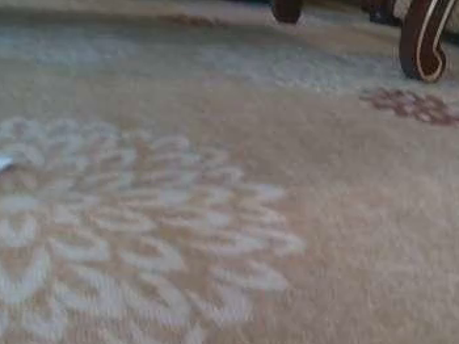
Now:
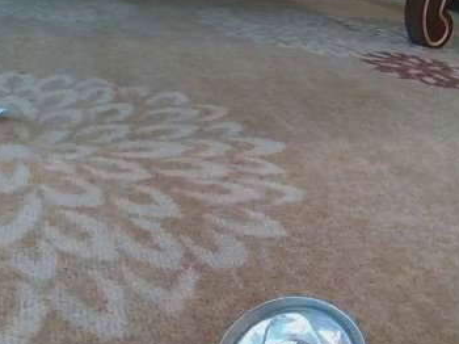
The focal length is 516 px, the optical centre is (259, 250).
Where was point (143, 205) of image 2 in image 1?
[149, 258]
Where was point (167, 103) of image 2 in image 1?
[170, 147]
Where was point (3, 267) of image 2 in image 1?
[14, 327]
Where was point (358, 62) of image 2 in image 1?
[355, 99]
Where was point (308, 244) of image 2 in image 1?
[311, 297]
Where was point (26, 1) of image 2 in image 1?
[30, 41]
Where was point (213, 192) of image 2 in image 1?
[216, 242]
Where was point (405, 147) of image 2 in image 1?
[403, 190]
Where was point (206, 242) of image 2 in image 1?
[211, 296]
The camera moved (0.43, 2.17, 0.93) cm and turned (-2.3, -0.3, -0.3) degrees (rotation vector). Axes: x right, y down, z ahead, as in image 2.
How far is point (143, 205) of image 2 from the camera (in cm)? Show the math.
Same point in image 1: (149, 258)
Lens distortion: small
With the camera's turn undone = (149, 258) rotated by (2.3, 0.3, 0.3) degrees = (152, 237)
Parallax in y = 237 − 205 = 32 px
Pixels from centre = 237 − 250 = -13 px
Depth = (focal length × move down − pixels from centre × move ahead) ÷ parallax = (516 × 2.17 − (-13) × 0.93) ÷ 32 = (1119.72 − (-12.09)) ÷ 32 = 1131.81 ÷ 32 = 35.4 cm
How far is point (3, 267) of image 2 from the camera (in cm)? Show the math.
Same point in image 1: (14, 327)
Lens distortion: small
With the camera's turn undone = (14, 327) rotated by (2.3, 0.3, 0.3) degrees = (18, 305)
Parallax in y = 305 − 267 = 38 px
Pixels from centre = 305 − 250 = 55 px
Depth = (focal length × move down − pixels from centre × move ahead) ÷ parallax = (516 × 2.17 − 55 × 0.93) ÷ 38 = (1119.72 − 51.15) ÷ 38 = 1068.57 ÷ 38 = 28.1 cm
